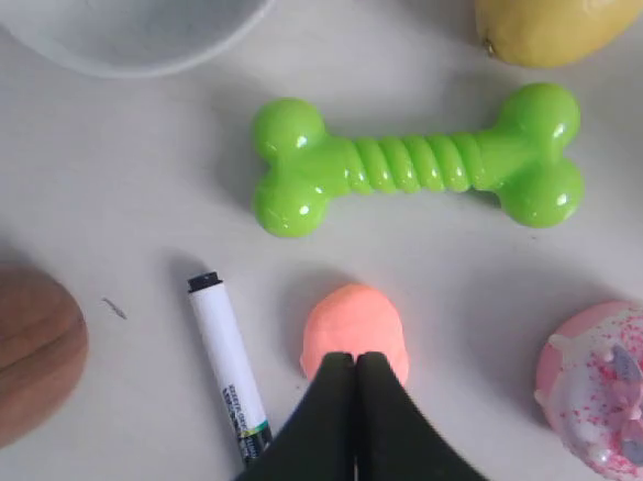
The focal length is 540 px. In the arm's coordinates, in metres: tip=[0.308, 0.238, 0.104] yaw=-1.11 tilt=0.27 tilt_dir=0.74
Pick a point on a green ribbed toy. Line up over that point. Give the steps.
Green ribbed toy: at (511, 159)
Going straight down, the gripper lands at: (368, 297)
Error right in the picture ≈ 0.054 m
Error up in the picture ≈ 0.058 m
Picture right, in the arm's axes = (cos(yaw), sin(yaw)) = (cos(-1.11), sin(-1.11)) = (0.445, -0.896)
Picture up, in the arm's axes = (-sin(yaw), cos(yaw)) = (0.896, 0.445)
Move = error right × picture right + error up × picture up = 0.054 × (0.445, -0.896) + 0.058 × (0.896, 0.445) = (0.076, -0.023) m
New position = tip + move = (0.308, 0.238) + (0.076, -0.023) = (0.384, 0.215) m
Distance to move = √(0.076² + (-0.023)²) = 0.079 m
Already lined up (within 0.02 m)? 0.079 ≥ 0.02, so no
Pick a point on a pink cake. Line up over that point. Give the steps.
Pink cake: at (619, 392)
Going straight down, the gripper lands at: (368, 297)
Error right in the picture ≈ 0.089 m
Error up in the picture ≈ -0.023 m
Picture right, in the arm's axes = (cos(yaw), sin(yaw)) = (cos(-1.11), sin(-1.11)) = (0.445, -0.896)
Picture up, in the arm's axes = (-sin(yaw), cos(yaw)) = (0.896, 0.445)
Move = error right × picture right + error up × picture up = 0.089 × (0.445, -0.896) + (-0.023) × (0.896, 0.445) = (0.019, -0.090) m
New position = tip + move = (0.308, 0.238) + (0.019, -0.090) = (0.327, 0.148) m
Distance to move = √(0.019² + (-0.090)²) = 0.092 m
Already lined up (within 0.02 m)? 0.092 ≥ 0.02, so no
